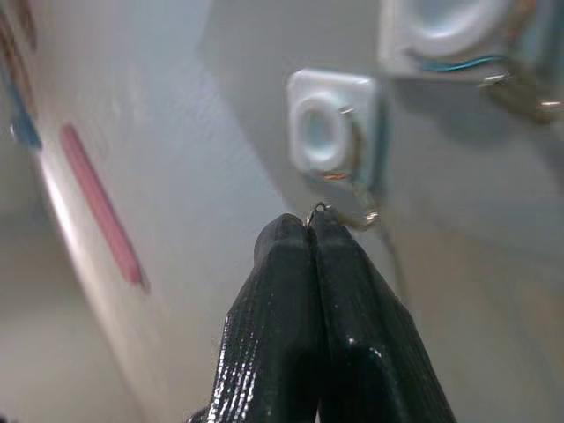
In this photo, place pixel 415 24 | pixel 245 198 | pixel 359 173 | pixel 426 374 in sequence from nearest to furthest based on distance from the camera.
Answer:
pixel 426 374, pixel 415 24, pixel 359 173, pixel 245 198

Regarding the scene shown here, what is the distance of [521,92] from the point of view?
7.7 centimetres

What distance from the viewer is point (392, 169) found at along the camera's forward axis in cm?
11.7

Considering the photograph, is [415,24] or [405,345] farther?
[415,24]

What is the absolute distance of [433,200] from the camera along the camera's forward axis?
10.8 centimetres

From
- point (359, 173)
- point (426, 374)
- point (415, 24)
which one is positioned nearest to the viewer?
point (426, 374)

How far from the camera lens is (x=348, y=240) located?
79 mm

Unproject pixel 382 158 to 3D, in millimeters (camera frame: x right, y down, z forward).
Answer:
(33, -16, 118)

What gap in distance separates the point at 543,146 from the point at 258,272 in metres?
0.069

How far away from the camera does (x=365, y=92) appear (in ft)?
0.359

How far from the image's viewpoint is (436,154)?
10.2cm

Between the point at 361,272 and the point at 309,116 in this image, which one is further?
the point at 309,116

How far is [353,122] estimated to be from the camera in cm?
11.4

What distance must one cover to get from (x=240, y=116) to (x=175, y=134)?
0.272 ft

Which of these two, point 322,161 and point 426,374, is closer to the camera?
point 426,374

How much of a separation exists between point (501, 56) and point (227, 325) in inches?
3.03

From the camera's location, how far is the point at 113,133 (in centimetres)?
35.9

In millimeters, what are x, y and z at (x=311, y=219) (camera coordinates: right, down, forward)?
(8, 4, 102)

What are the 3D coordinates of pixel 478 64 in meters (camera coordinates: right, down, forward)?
(0.043, -0.031, 0.077)

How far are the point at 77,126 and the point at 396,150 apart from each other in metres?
0.490

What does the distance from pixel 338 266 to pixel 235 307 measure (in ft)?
0.070

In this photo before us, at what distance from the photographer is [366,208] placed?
0.422ft

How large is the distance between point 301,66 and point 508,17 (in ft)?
0.246
